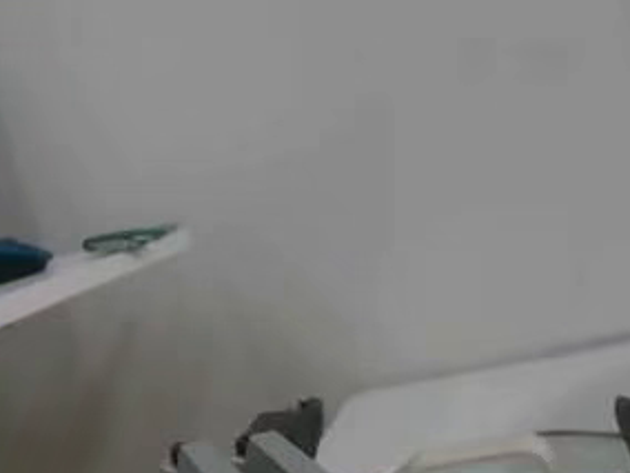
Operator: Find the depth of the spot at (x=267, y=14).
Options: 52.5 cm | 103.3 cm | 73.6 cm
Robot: 73.6 cm
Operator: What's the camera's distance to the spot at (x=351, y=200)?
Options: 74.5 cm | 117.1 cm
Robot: 74.5 cm
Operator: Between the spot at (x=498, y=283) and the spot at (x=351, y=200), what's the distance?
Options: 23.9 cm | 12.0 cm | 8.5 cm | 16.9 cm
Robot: 16.9 cm
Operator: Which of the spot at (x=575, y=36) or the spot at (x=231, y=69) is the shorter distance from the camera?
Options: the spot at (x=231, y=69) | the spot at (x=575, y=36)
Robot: the spot at (x=575, y=36)
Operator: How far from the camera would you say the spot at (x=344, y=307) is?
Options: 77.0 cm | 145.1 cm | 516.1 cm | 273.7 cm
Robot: 77.0 cm
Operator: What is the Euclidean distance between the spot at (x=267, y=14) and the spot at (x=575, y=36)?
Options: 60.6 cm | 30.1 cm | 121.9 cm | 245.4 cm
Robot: 30.1 cm
